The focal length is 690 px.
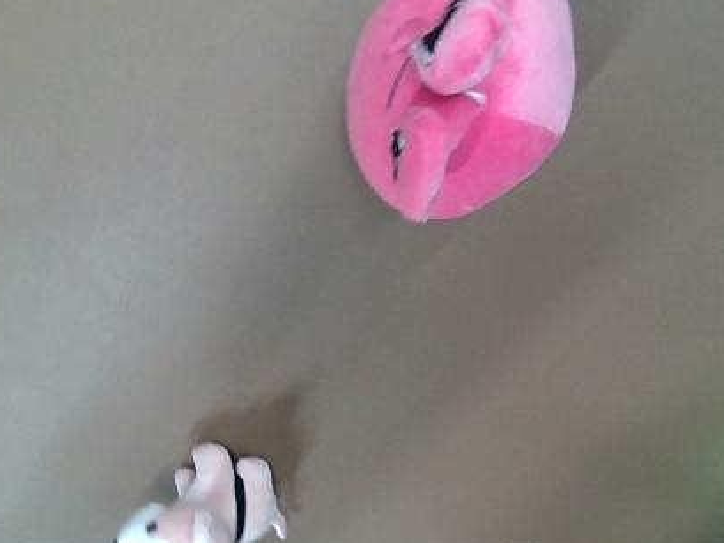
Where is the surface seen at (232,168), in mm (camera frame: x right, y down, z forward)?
(-111, -87, 592)

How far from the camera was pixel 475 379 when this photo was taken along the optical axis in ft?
2.249

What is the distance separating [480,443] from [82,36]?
53.9 cm

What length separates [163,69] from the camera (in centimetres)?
55.4

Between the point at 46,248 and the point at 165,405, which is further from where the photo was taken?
the point at 165,405

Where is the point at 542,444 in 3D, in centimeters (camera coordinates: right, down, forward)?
(19.2, 18.5, 72.2)

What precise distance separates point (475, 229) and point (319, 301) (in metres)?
0.161

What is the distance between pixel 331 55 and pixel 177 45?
0.398 feet

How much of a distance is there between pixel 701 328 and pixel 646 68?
0.254 m

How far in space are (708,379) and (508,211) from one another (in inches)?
10.79

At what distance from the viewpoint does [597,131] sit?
0.557m

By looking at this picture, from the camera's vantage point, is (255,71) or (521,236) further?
(521,236)

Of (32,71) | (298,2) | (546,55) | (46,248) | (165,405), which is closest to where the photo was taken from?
(546,55)

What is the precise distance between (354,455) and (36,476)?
1.275 ft

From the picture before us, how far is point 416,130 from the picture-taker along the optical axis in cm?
37.9

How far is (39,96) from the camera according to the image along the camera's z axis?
570 millimetres

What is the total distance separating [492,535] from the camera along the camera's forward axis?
79.6 cm

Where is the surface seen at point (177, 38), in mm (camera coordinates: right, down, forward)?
(-143, -182, 541)

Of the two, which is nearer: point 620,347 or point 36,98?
point 36,98

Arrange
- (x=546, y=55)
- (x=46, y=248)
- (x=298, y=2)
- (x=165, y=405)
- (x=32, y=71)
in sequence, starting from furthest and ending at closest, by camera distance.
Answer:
(x=165, y=405) → (x=46, y=248) → (x=32, y=71) → (x=298, y=2) → (x=546, y=55)

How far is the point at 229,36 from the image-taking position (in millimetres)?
539

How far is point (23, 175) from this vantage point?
0.606 m

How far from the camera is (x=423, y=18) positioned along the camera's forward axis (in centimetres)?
40.1
